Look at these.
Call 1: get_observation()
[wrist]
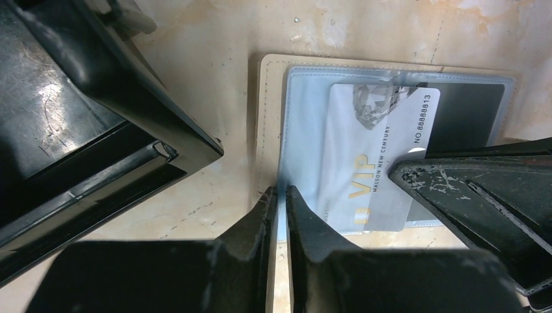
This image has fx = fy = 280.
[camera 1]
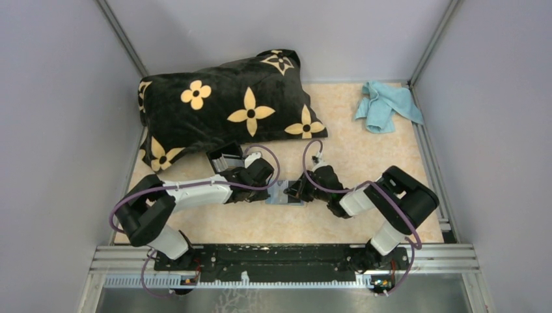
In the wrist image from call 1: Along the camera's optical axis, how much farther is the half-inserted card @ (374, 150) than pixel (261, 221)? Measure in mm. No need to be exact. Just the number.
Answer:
57
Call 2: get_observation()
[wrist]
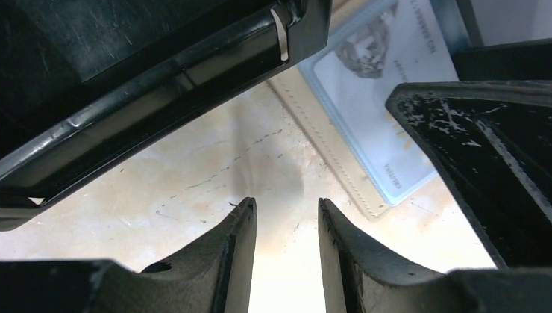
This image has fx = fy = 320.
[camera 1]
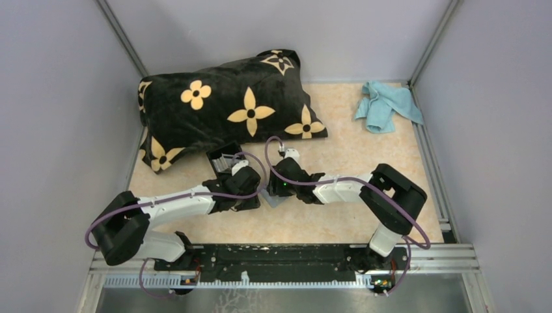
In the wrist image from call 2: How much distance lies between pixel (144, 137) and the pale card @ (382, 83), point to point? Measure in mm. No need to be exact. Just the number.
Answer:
102
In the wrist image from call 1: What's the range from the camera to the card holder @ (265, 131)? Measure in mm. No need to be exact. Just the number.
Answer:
139
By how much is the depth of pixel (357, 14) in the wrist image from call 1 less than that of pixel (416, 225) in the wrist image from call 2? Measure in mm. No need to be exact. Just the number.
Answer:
60
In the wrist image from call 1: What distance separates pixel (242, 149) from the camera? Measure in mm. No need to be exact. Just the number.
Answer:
141
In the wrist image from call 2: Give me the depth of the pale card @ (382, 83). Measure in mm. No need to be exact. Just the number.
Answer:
143
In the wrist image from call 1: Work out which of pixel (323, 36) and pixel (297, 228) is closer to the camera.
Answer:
pixel (297, 228)
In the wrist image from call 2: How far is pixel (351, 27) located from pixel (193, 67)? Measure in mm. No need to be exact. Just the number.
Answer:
75
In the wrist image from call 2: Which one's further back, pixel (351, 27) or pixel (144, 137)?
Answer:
pixel (351, 27)
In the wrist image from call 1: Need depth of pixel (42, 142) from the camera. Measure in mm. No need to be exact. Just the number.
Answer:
115
